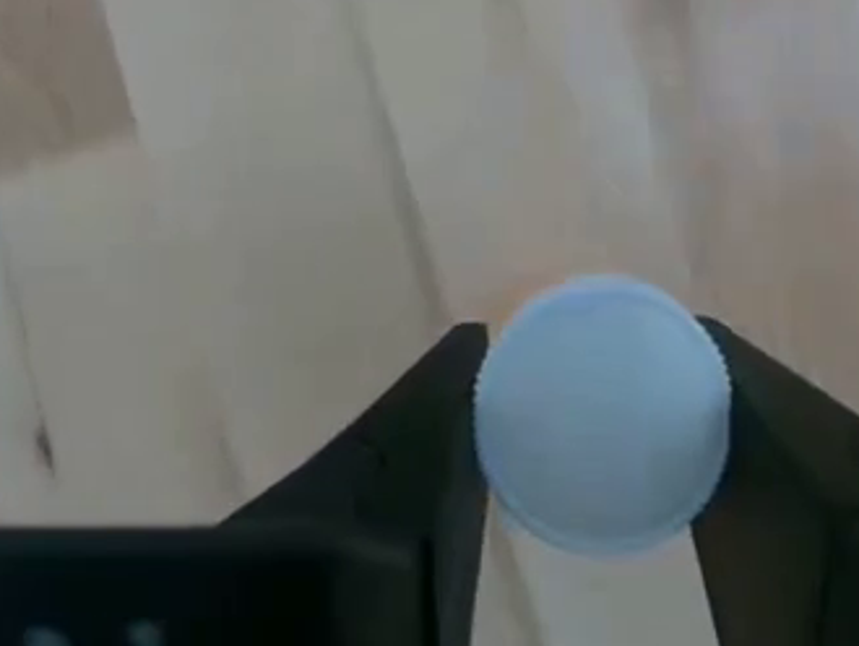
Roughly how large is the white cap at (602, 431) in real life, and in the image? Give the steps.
Actual size: about 2.8 cm
Edges: (602, 277), (602, 553)
Size in pixels = 553 - 277 = 276 px
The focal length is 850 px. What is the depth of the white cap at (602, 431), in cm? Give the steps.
Distance from the camera = focal length * actual size / size in pixels = 850 * 2.8 / 276 = 8.6 cm
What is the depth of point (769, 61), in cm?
14.5
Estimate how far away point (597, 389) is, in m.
0.086
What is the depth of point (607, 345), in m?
0.086
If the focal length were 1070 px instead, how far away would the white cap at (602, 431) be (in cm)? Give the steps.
Distance from the camera = focal length * actual size / size in pixels = 1070 * 2.8 / 276 = 10.9 cm
